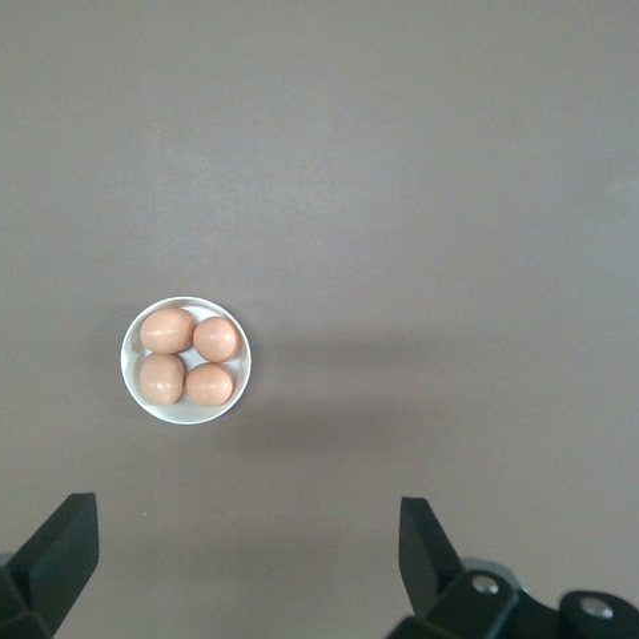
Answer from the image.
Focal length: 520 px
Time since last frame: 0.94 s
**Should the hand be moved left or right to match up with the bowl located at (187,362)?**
Left.

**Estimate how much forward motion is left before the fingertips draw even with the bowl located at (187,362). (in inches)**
~13.1 in.

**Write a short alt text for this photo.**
Brown eggs in a white dish on a bare grey surface, seen from above by a robot gripper.

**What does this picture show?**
A small round white bowl holding four brown eggs sits on a plain grey surface, with two black gripper fingers at the bottom of the view.

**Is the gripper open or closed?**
Open

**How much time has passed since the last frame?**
0.94 s

